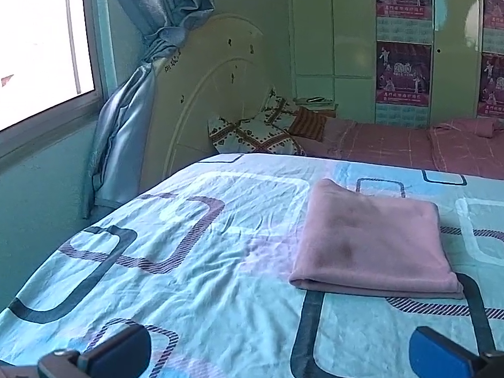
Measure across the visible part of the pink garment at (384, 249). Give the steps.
Real span ~ 22.1 cm
Endpoints: (303, 231), (449, 264)
Span in pixels = sqrt((449 - 303)**2 + (264 - 231)**2) = 150 px
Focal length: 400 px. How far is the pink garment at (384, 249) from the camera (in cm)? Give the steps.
Distance = focal length * real span / span in pixels = 400 * 22.1 / 150 = 58.9 cm
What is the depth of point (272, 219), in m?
0.72
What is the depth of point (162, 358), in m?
0.43
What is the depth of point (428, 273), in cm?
52.9
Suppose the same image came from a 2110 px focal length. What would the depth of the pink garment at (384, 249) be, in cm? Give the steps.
Distance = focal length * real span / span in pixels = 2110 * 22.1 / 150 = 310.9 cm
